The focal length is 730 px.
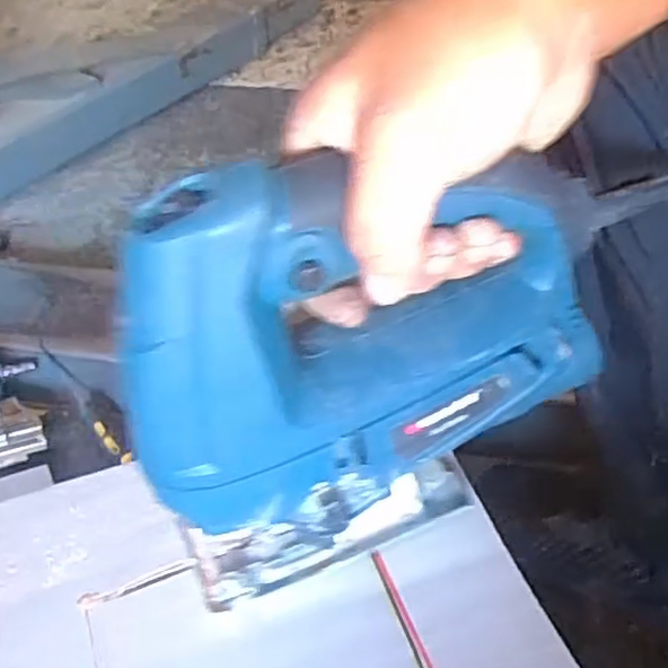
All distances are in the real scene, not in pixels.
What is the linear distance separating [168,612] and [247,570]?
0.144 feet

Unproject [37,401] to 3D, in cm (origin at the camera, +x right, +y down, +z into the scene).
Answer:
(-30.8, 7.1, 75.2)

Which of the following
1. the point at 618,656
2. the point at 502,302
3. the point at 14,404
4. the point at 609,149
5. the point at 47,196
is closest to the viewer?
the point at 502,302

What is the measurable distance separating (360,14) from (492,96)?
132.3cm

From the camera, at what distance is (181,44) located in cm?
116.0

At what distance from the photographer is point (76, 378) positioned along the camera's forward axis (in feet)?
2.463

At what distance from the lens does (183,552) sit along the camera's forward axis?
370 mm

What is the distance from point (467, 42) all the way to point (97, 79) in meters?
0.939

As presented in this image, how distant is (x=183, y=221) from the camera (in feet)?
0.781

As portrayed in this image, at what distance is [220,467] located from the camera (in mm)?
289

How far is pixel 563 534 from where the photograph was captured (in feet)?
1.974

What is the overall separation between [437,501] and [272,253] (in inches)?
7.40

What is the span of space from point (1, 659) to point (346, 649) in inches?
6.66

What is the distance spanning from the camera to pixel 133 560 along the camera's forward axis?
14.56 inches

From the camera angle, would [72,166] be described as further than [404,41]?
Yes

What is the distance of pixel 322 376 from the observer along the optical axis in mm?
301

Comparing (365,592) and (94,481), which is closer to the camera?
(365,592)

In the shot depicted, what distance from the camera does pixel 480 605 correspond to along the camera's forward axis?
1.136 feet

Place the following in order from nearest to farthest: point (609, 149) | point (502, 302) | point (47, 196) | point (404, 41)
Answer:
point (404, 41) → point (502, 302) → point (609, 149) → point (47, 196)

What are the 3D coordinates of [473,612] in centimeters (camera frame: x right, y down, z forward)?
(6.8, 13.5, 34.4)

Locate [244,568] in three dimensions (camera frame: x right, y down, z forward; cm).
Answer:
(-4.6, 12.0, 36.1)

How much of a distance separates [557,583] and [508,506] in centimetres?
7.7
